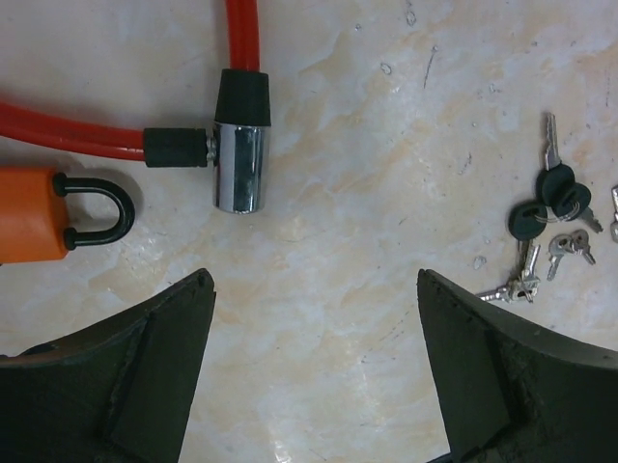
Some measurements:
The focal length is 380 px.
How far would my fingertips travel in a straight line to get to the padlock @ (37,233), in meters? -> 0.122
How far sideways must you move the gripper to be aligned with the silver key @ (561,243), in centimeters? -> right 15.5
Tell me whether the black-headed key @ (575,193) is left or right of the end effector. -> right
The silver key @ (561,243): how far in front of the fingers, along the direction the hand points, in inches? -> 2.6
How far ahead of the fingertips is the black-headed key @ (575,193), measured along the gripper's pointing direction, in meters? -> 0.074
